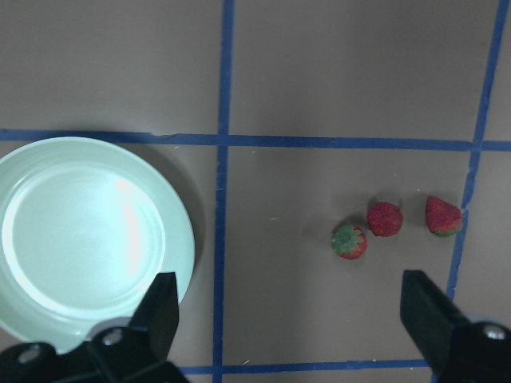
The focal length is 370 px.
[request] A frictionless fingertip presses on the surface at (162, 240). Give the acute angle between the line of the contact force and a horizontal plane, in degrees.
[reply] 76
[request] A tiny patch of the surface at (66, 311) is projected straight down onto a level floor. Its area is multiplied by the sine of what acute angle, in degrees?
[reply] 75
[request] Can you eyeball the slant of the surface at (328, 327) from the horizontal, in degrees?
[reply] 0
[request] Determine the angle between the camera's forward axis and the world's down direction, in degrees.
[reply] 13
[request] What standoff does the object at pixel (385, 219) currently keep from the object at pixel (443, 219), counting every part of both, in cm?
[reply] 2.6
